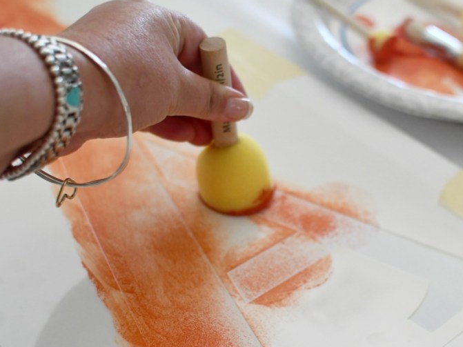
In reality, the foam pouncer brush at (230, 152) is 0.033m wide.
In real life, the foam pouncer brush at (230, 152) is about 0.092m long.
